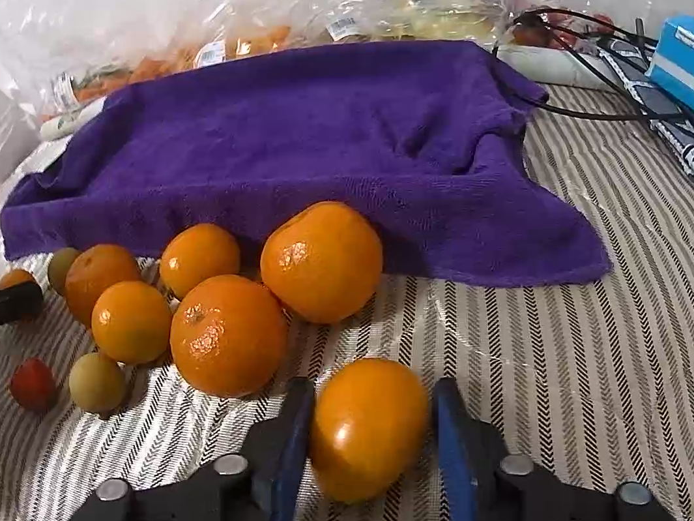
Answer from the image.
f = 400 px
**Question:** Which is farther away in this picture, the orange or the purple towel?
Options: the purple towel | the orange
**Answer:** the purple towel

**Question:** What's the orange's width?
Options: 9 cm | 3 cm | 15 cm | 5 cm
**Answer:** 3 cm

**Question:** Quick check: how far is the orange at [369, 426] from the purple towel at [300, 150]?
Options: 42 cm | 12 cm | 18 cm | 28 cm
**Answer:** 18 cm

